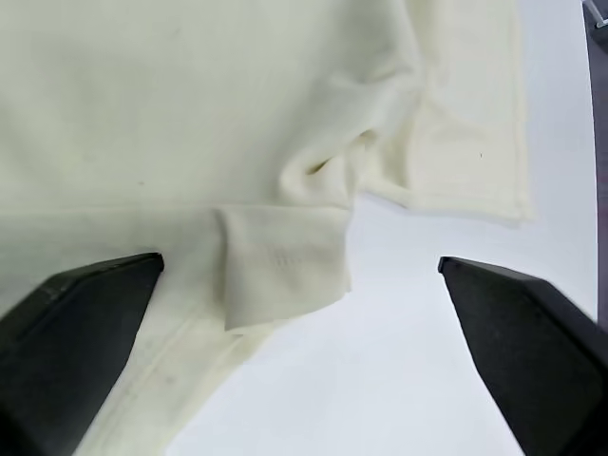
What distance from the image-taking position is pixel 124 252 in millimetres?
97

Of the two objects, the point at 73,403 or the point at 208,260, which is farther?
the point at 208,260

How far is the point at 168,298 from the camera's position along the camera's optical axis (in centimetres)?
10.5

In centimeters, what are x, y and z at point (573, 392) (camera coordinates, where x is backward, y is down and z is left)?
(-5.1, 2.7, -4.9)

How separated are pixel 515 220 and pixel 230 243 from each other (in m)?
0.227

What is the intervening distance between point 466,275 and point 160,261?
92mm

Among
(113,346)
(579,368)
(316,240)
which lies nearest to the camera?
(579,368)

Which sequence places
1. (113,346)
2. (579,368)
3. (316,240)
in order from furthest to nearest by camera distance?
(316,240) → (113,346) → (579,368)

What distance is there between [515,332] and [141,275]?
9.8 cm

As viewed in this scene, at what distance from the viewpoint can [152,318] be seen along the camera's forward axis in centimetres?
10.4

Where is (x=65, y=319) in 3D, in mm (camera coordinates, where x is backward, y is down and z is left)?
(-59, 15, 49)

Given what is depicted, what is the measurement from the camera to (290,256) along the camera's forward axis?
3.98 inches

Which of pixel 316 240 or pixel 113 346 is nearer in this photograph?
pixel 113 346

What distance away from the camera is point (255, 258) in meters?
0.097

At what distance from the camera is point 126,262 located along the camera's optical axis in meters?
0.081

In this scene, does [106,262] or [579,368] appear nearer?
[579,368]

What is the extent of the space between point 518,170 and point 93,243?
0.278 meters

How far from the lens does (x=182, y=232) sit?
9.7 cm

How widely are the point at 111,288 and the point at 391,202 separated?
132mm

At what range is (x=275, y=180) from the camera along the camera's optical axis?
11.7cm

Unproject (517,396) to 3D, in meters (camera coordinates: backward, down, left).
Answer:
(-0.065, 0.034, -0.048)

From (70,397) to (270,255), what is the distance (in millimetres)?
61

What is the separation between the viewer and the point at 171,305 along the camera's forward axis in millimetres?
106
